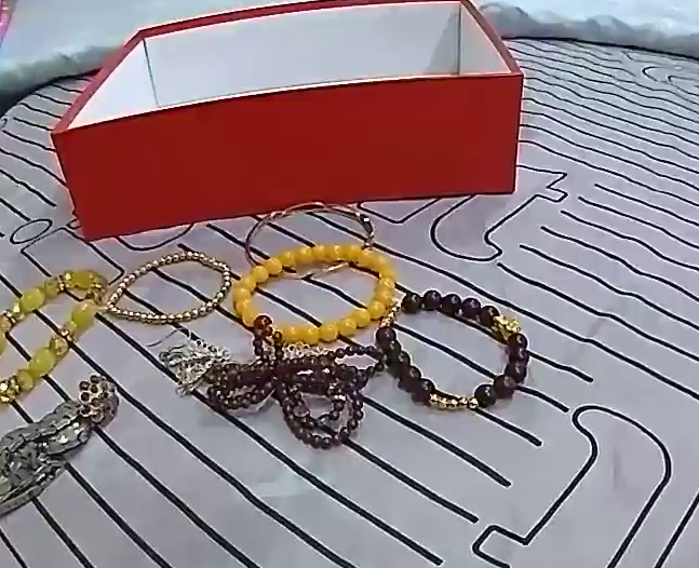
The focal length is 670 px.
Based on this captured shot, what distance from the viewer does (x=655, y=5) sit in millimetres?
561

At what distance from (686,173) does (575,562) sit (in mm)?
260

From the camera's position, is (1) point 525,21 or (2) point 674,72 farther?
(1) point 525,21

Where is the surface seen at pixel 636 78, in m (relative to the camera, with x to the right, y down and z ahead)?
(0.212, -0.170, 0.471)

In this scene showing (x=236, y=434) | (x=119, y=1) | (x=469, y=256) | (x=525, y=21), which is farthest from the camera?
(x=119, y=1)

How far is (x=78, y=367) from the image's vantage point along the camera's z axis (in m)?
0.271

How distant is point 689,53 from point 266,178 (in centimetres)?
42.2

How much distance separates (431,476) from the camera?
20.8 centimetres

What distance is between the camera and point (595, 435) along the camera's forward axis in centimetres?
21.3

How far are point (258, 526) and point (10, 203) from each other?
30.9 cm

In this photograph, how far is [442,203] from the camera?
0.335m

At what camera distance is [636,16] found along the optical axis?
0.529m

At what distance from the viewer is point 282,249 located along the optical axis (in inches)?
12.43

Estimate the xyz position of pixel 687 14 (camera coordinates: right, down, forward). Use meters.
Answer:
(0.305, -0.277, 0.551)

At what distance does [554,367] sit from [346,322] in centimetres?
8.3

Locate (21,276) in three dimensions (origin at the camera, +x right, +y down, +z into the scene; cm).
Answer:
(-17.6, -1.2, 33.0)

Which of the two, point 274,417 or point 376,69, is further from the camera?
point 376,69

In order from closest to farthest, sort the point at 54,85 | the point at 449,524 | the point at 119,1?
1. the point at 449,524
2. the point at 54,85
3. the point at 119,1

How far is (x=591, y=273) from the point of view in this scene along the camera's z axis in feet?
0.927

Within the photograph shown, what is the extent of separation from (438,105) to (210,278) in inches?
5.15

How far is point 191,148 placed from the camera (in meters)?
0.316

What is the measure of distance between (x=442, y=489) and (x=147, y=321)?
0.152 metres

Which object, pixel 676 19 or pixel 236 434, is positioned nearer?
pixel 236 434
